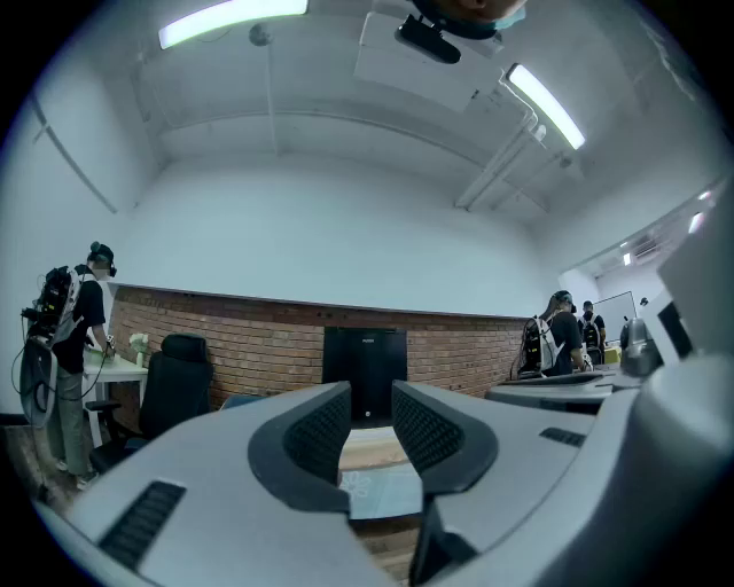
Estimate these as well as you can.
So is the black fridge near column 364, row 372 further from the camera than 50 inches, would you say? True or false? false
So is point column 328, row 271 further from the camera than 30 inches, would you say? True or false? true
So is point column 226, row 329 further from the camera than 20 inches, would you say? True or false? true
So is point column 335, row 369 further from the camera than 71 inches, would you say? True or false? false
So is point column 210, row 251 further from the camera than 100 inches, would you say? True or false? false
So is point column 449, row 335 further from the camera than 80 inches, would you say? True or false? false
